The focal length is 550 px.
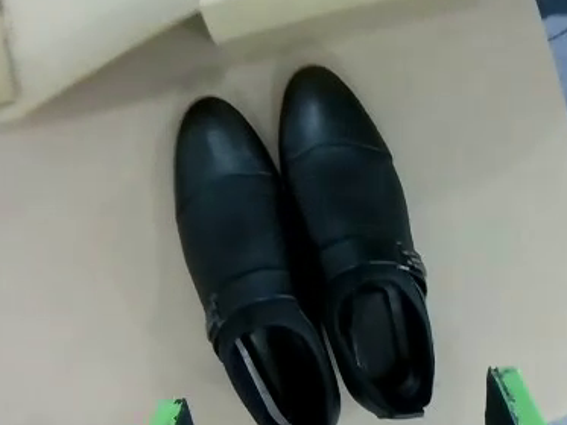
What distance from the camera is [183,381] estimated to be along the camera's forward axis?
467mm

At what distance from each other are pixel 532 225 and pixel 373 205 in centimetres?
14.6

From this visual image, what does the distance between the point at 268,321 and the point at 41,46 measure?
1.004ft

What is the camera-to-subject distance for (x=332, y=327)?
1.191ft

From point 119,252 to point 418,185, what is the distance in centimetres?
25.4

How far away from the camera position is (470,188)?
0.415m

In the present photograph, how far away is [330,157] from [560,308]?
0.233 m

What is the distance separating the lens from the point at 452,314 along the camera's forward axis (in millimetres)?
430

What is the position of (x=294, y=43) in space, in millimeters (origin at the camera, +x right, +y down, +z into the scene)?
(7, -132, 418)

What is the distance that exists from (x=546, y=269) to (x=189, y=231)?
0.932ft

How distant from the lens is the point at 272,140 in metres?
0.429

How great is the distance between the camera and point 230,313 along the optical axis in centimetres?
36.2

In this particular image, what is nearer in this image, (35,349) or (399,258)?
(399,258)

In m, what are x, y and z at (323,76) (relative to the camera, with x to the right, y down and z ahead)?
(0.028, -0.101, 0.402)

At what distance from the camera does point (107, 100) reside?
44.4cm

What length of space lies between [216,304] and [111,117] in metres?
0.186

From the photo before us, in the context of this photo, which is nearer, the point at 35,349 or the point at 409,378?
the point at 409,378

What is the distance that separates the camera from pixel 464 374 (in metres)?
0.435

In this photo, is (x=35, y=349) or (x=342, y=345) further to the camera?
(x=35, y=349)

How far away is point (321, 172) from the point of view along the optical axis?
0.378 m

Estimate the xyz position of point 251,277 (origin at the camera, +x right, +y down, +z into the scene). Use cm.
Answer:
(-2.1, 4.3, 36.5)
